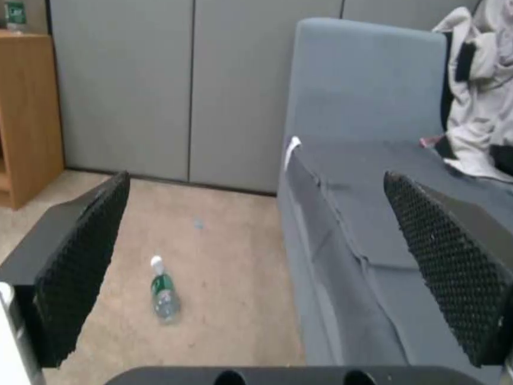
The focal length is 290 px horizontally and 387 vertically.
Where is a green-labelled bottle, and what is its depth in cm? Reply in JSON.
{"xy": [163, 290], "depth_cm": 74.2}
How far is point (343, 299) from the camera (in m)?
0.453
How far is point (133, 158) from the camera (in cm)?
131.5
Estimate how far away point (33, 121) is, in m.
1.093
